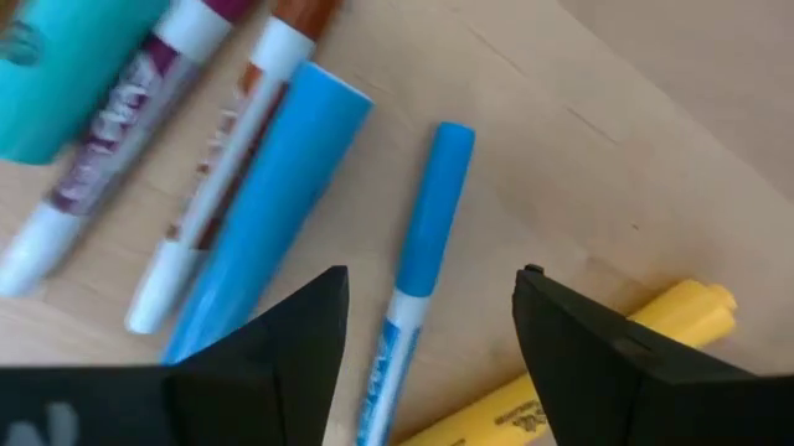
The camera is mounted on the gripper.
Suppose the blue-capped marker at <453, 146> gets carried past the yellow marker at <687, 315> to its far side. Would it go left or right across the image?
Answer: right
To slide the yellow marker at <687, 315> away from the blue-capped marker at <453, 146>, which way do I push it, left or right, from the camera's view?
Answer: right
